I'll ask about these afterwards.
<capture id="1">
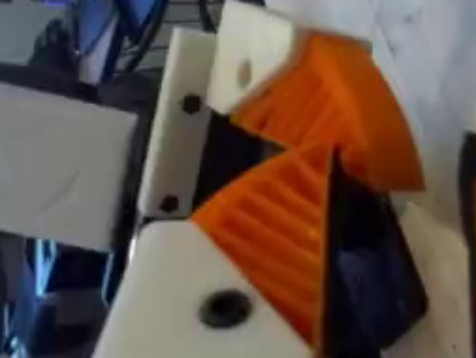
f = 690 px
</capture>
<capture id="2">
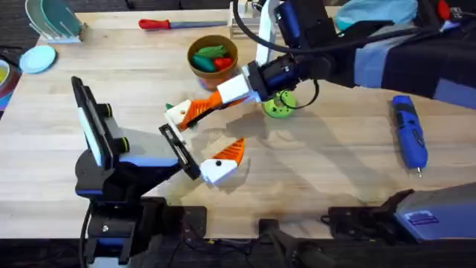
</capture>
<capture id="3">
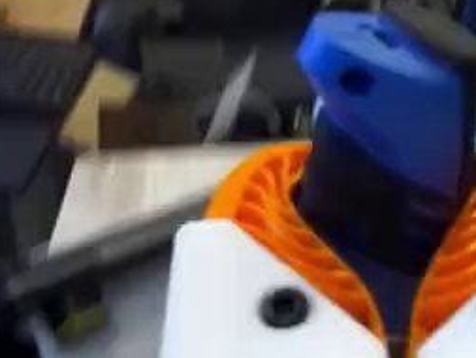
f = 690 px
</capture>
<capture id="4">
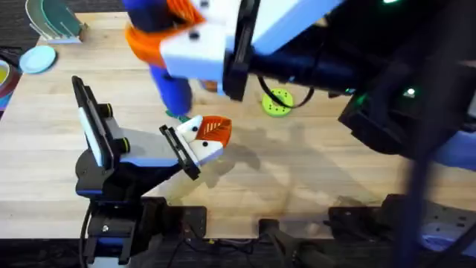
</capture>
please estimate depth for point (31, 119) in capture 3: ~0.980 m
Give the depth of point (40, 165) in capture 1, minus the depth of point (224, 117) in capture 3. -0.791 m
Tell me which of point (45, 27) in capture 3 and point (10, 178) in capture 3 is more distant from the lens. point (45, 27) in capture 3
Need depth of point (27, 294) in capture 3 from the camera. ~0.297 m
